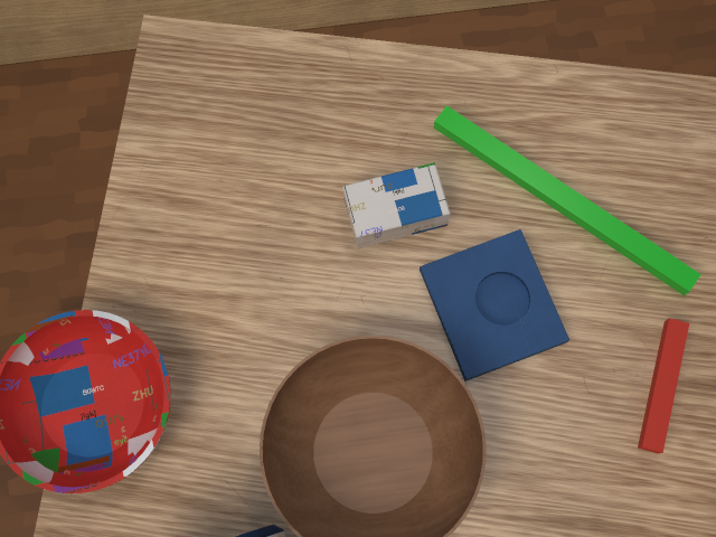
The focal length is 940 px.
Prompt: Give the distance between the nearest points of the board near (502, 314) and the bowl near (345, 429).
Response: 20 millimetres

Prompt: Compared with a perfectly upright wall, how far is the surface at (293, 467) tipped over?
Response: 40°

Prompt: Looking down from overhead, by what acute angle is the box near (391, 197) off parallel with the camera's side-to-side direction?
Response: 15°

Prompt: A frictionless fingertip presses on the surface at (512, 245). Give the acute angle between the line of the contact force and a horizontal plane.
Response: 90°

